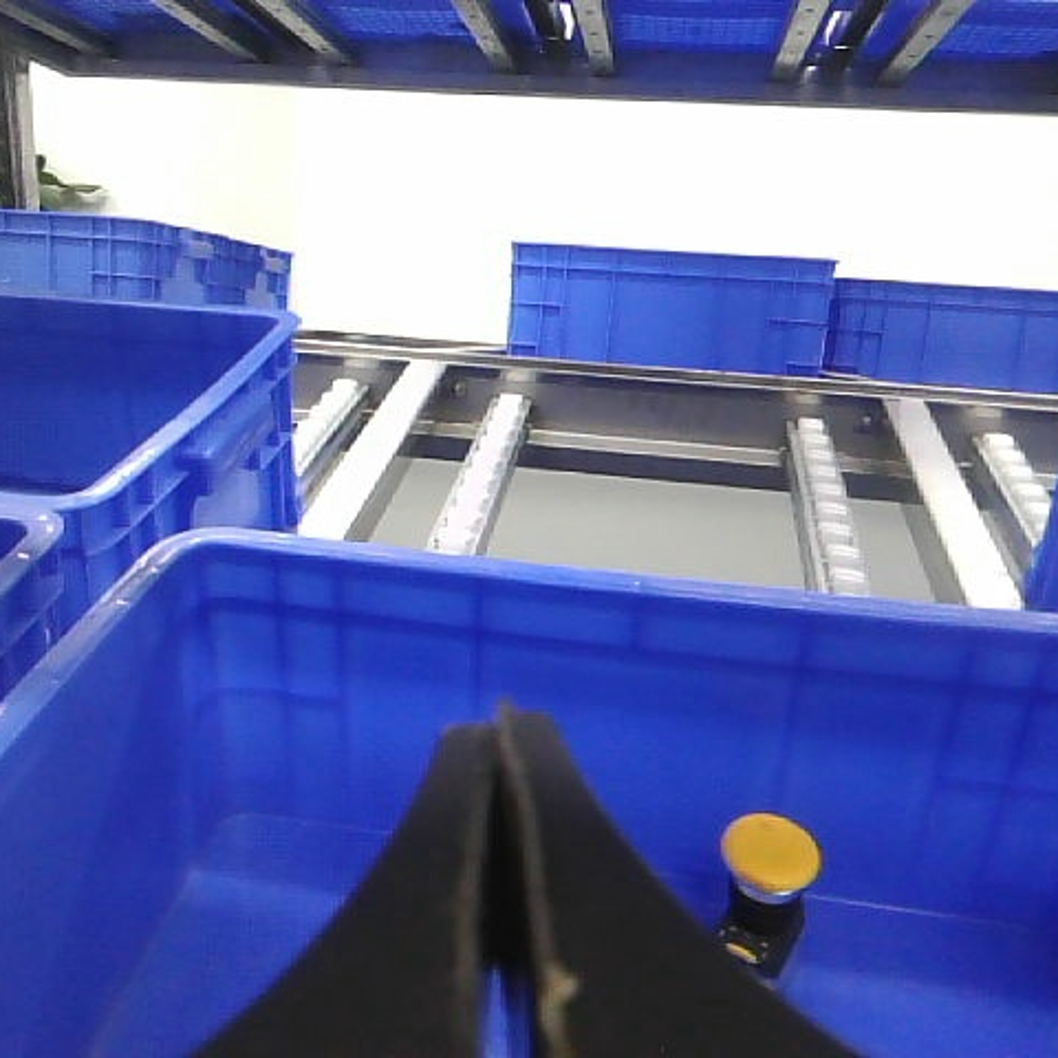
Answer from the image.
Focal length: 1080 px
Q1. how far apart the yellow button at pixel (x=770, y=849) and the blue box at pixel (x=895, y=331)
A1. Best guess: 4.3 feet.

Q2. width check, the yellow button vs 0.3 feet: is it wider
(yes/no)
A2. no

